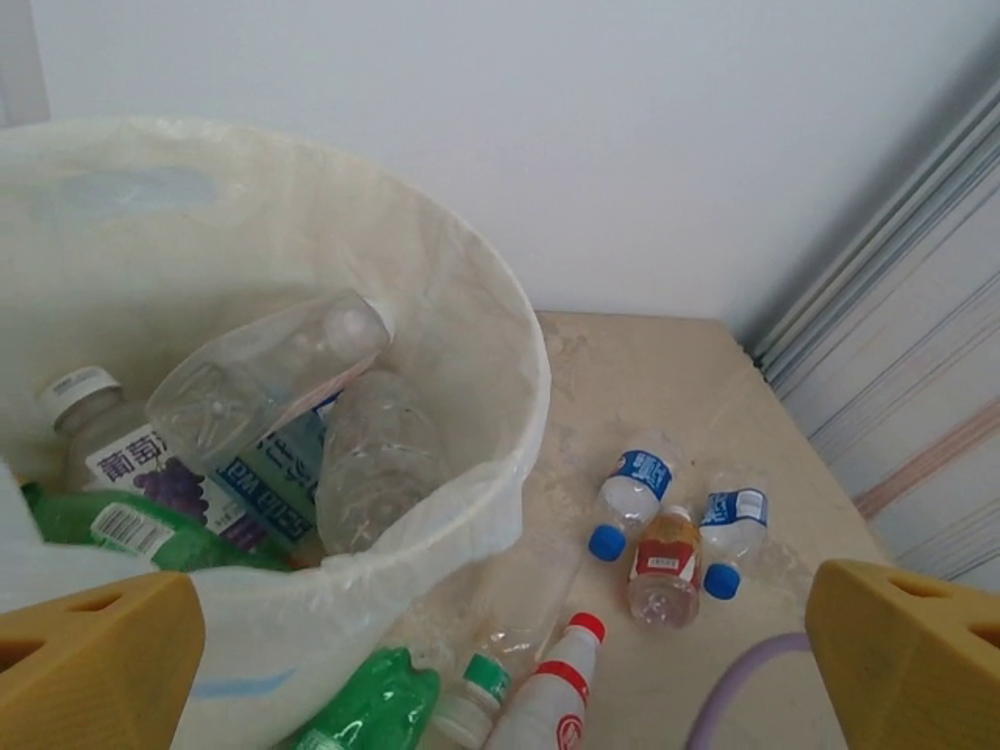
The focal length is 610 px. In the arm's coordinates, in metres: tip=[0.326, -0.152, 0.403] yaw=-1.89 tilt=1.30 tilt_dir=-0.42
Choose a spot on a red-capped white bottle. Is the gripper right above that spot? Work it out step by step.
Red-capped white bottle: at (542, 719)
Where the gripper would land: below the image
Gap right in the image ≈ 0.155 m
Gap up in the image ≈ 0.096 m
Image right, in the arm's axes = (cos(yaw), sin(yaw)) = (cos(-1.89), sin(-1.89)) = (-0.314, -0.949)
Image up, in the arm's axes = (-sin(yaw), cos(yaw)) = (0.949, -0.314)
Move = gap right * image right + gap up * image up = 0.155 * (-0.314, -0.949) + 0.096 * (0.949, -0.314) = (0.042, -0.177) m
New position = tip + move = (0.326, -0.152) + (0.042, -0.177) = (0.368, -0.329) m
Distance to move = sqrt(0.042^2 + (-0.177)^2) = 0.182 m
Lined up (within 0.02 m)? 0.182 >= 0.02, so no
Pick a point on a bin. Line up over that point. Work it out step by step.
Bin: at (153, 235)
Where the gripper would land: below the image
Gap right in the image ≈ -0.154 m
Gap up in the image ≈ 0.251 m
Image right, in the arm's axes = (cos(yaw), sin(yaw)) = (cos(-1.89), sin(-1.89)) = (-0.314, -0.949)
Image up, in the arm's axes = (-sin(yaw), cos(yaw)) = (0.949, -0.314)
Move = gap right * image right + gap up * image up = -0.154 * (-0.314, -0.949) + 0.251 * (0.949, -0.314) = (0.287, 0.067) m
New position = tip + move = (0.326, -0.152) + (0.287, 0.067) = (0.613, -0.085) m
Distance to move = sqrt(0.287^2 + 0.067^2) = 0.295 m
Lined up already (within 0.02 m)? 0.295 >= 0.02, so no
